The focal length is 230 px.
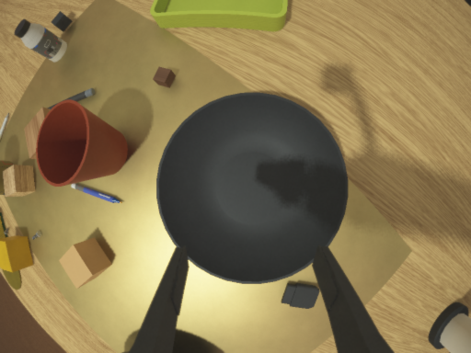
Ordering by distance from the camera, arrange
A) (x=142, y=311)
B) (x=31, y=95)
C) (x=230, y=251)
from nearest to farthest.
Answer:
(x=230, y=251), (x=142, y=311), (x=31, y=95)

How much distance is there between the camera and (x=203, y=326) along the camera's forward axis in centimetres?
25.3

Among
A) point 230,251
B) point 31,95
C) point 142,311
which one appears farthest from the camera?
point 31,95

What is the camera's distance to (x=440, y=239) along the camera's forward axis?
0.226m

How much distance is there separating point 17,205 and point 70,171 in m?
0.240

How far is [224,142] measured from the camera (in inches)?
9.71

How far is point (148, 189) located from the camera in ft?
0.861

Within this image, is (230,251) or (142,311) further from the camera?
(142,311)

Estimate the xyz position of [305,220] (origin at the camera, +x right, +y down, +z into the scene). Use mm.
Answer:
(75, 47, 231)

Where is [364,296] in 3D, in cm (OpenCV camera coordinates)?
(16.6, 15.6, 23.5)

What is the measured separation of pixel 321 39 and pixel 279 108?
5.32 inches

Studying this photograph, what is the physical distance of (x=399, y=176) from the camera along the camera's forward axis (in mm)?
236

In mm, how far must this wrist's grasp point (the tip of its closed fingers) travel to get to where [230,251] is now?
123

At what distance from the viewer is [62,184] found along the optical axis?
0.177 m

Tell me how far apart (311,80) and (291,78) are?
25mm

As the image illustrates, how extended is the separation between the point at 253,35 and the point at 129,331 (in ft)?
1.496

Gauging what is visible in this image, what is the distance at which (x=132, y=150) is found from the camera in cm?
26.6

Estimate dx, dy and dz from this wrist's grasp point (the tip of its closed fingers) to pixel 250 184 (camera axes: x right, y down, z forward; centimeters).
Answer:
(0.6, -3.5, 12.8)

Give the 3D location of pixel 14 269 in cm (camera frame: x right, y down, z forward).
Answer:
(-38.0, 16.0, 23.6)

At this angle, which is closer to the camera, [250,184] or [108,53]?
[250,184]

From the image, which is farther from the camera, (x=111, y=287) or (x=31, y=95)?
(x=31, y=95)

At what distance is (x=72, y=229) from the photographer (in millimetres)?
274

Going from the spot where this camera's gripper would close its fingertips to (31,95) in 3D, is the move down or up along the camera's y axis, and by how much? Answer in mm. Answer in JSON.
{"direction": "up", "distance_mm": 200}

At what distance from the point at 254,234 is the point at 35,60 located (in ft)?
1.745

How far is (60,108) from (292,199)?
0.274 metres

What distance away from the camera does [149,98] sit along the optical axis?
265 millimetres
